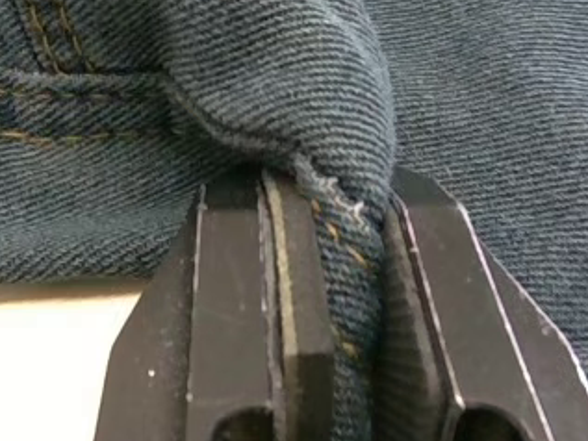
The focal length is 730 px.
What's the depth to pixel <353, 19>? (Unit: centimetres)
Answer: 8.4
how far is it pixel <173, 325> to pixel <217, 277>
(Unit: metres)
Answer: 0.006
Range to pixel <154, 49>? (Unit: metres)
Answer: 0.087
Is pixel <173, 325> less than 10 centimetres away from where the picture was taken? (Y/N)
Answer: Y
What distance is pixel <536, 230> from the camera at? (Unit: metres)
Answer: 0.093
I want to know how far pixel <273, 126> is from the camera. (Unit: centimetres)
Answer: 7.7
